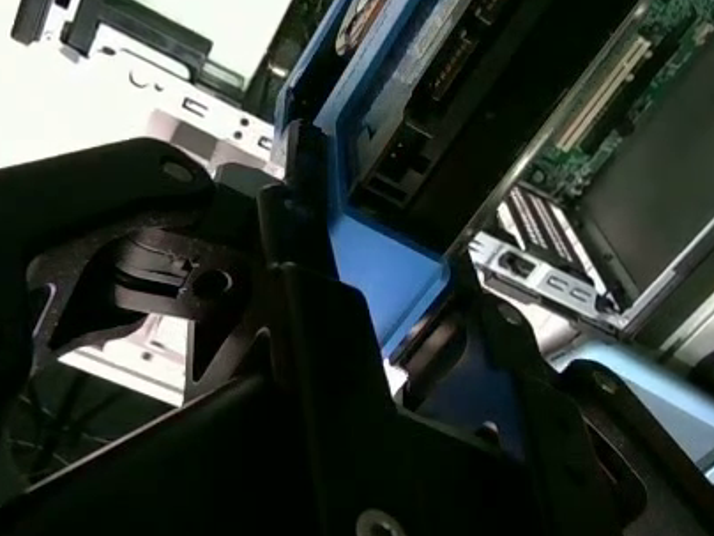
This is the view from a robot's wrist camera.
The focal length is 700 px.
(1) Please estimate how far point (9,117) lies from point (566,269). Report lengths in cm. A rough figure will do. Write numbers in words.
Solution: thirty-nine centimetres
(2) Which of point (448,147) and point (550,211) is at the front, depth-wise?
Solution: point (448,147)
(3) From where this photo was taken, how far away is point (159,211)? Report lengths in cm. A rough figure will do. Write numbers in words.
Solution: ten centimetres
